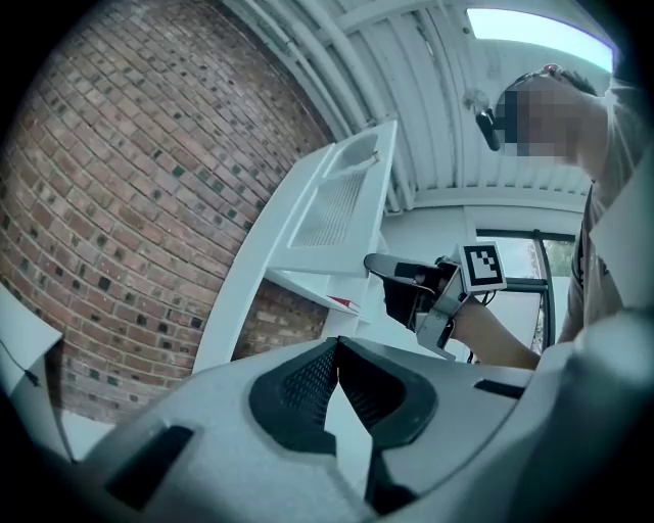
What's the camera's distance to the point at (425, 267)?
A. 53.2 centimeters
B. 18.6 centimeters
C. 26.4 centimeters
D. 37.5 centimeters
B
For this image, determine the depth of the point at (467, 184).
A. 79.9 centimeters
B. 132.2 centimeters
B
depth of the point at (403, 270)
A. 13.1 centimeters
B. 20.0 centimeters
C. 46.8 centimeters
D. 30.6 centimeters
B
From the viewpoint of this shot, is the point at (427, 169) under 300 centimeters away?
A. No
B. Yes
B
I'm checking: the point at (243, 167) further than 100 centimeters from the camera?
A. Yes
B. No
B
